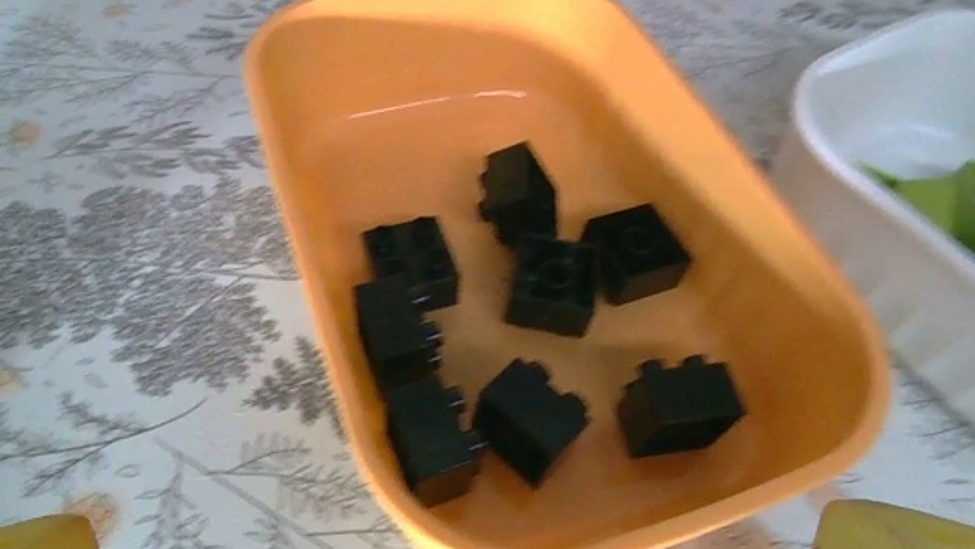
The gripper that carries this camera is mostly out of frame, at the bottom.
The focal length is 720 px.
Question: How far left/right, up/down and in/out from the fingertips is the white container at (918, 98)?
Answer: 23.3 centimetres to the right; 0.2 centimetres up; 28.5 centimetres forward

